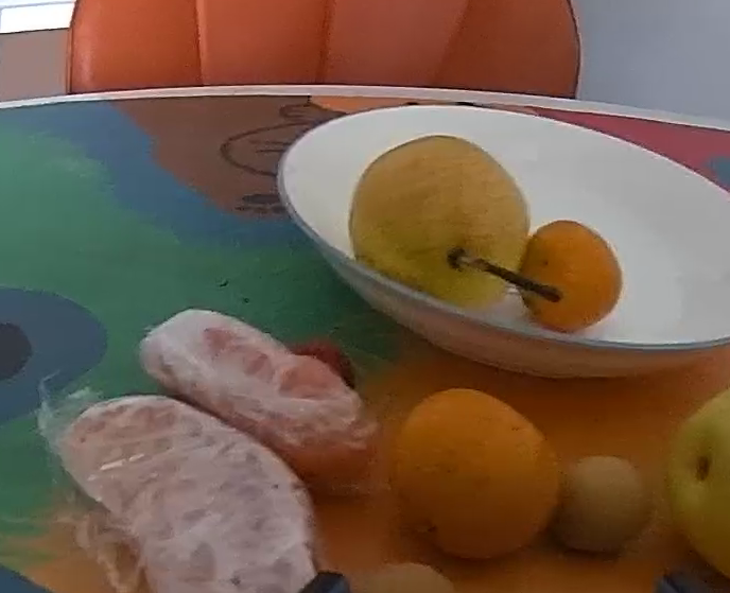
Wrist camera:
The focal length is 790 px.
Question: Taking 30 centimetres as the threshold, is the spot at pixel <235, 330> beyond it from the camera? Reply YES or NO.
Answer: NO.

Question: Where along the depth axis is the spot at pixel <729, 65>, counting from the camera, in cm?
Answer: 130.8

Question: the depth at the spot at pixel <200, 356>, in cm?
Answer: 20.5

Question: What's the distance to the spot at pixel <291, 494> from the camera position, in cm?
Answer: 17.7

